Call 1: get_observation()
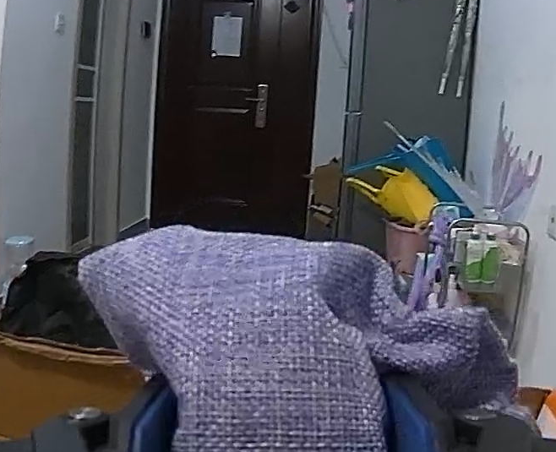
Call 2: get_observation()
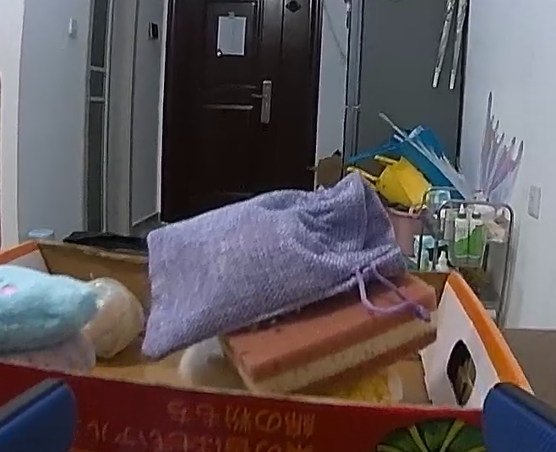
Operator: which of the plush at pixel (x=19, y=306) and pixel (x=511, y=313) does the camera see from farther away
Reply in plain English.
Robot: Of the plush at pixel (x=19, y=306) and pixel (x=511, y=313), the one sitting further away is pixel (x=511, y=313).
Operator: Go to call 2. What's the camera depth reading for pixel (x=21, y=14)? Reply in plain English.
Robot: Pixel (x=21, y=14) is at a depth of 8.2ft.
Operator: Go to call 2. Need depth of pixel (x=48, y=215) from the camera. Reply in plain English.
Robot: Seen from the camera, pixel (x=48, y=215) lies at a depth of 9.9ft.
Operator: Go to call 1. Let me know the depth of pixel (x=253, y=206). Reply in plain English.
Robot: Pixel (x=253, y=206) has a depth from the camera of 15.0ft.
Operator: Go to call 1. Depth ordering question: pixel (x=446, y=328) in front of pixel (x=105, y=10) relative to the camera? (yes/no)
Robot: yes
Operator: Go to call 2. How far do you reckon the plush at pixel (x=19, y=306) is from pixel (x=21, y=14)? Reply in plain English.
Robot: The real-world distance between the plush at pixel (x=19, y=306) and pixel (x=21, y=14) is approximately 8.6ft.
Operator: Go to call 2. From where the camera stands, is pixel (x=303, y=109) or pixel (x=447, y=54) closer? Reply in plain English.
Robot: Between pixel (x=303, y=109) and pixel (x=447, y=54), the one that comes first in depth is pixel (x=447, y=54).
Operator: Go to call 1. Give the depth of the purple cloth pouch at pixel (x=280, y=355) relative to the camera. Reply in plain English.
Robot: As far as I can tell, the purple cloth pouch at pixel (x=280, y=355) is 0.4ft from the camera.
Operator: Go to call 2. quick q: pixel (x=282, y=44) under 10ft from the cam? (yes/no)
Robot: no
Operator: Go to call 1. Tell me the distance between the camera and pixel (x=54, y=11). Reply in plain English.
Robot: From where the picture was taken, pixel (x=54, y=11) is about 9.2ft away.
